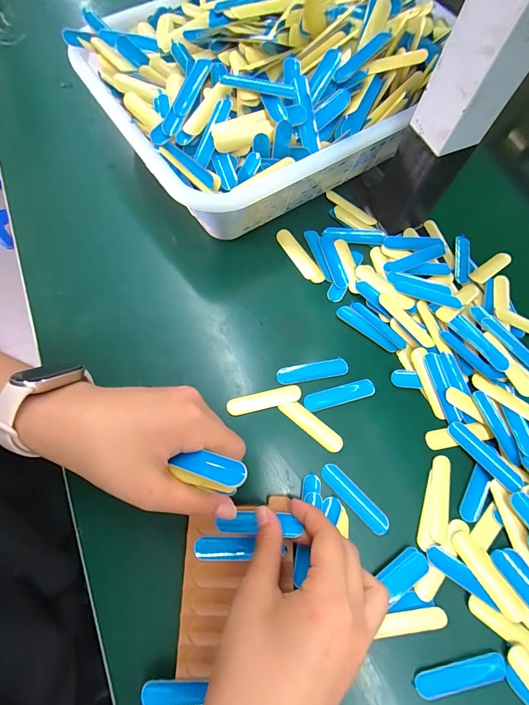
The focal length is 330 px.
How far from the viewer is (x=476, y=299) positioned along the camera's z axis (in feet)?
1.05

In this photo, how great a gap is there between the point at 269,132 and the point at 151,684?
0.40 metres

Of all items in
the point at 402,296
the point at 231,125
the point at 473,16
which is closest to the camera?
the point at 473,16

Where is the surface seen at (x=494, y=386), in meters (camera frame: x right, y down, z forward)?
(0.198, 0.029, 0.283)

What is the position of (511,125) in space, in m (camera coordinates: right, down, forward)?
(0.470, -0.431, 0.624)

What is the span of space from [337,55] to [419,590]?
0.42m

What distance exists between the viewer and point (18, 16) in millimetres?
454

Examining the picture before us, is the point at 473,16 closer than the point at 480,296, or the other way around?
the point at 473,16

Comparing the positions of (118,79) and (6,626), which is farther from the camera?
(118,79)

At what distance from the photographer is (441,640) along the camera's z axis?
0.743 ft

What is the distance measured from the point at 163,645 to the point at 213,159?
371mm

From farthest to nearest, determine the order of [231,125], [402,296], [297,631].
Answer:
[402,296] → [231,125] → [297,631]

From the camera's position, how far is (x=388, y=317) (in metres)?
0.30

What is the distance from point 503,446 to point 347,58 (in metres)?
0.35

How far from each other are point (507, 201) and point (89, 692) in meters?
1.04

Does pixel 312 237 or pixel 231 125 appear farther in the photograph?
pixel 312 237

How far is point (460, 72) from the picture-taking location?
0.22 metres

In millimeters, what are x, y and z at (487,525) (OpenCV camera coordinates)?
(171, 132, 251)

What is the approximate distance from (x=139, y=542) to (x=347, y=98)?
398 millimetres

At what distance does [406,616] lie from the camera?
23.0 centimetres

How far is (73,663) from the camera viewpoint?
0.25 m

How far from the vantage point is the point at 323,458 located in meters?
0.27

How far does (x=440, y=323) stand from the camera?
0.30 metres
